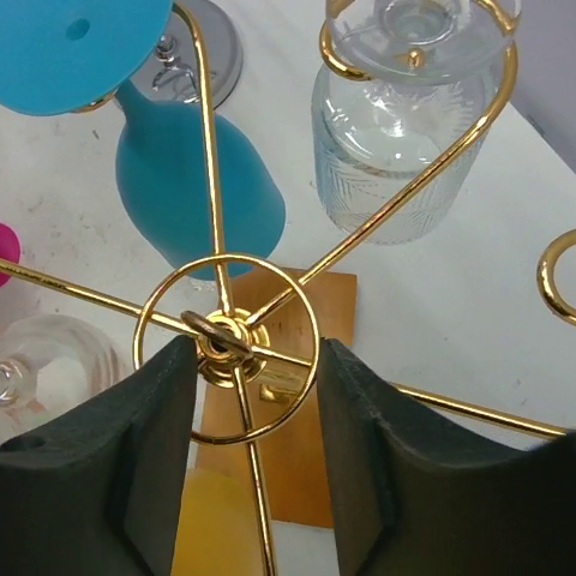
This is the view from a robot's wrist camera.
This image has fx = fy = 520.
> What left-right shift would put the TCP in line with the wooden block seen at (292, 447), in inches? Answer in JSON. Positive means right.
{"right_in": 1.0}
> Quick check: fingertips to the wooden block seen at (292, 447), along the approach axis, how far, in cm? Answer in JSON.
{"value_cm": 9.9}
